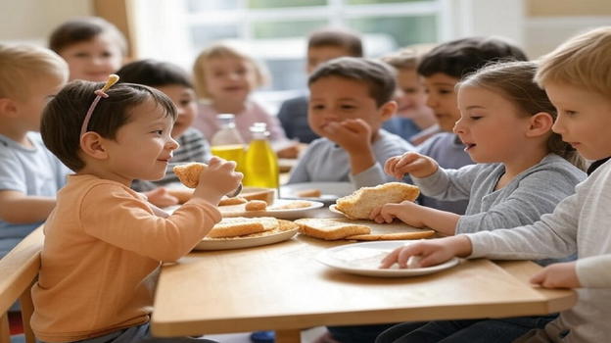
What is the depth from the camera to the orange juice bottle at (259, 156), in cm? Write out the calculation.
Opposite edges: (264, 123), (260, 188)
Actual size parallel to the image plane ≈ 13.4 cm
Size in pixels = √((264 - 260)² + (188 - 123)²) = 65 px
Focal length ≈ 1320 px
Distance = focal length · actual size / size in pixels = 1320 · 13.4 / 65 = 272.1 cm
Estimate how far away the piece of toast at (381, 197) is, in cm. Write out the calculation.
Opposite edges: (341, 213), (412, 185)
Actual size parallel to the image plane ≈ 13.0 cm
Size in pixels = √((412 - 341)² + (213 - 185)²) = 76 px
Distance = focal length · actual size / size in pixels = 1320 · 13.0 / 76 = 225.8 cm
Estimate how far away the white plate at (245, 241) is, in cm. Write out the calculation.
Opposite edges: (195, 247), (296, 235)
Actual size parallel to the image plane ≈ 15.8 cm
Size in pixels = √((296 - 195)² + (247 - 235)²) = 102 px
Distance = focal length · actual size / size in pixels = 1320 · 15.8 / 102 = 204.5 cm
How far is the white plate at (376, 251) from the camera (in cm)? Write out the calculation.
Opposite edges: (323, 264), (460, 259)
Actual size parallel to the image plane ≈ 20.0 cm
Size in pixels = √((460 - 323)² + (264 - 259)²) = 137 px
Distance = focal length · actual size / size in pixels = 1320 · 20.0 / 137 = 192.7 cm
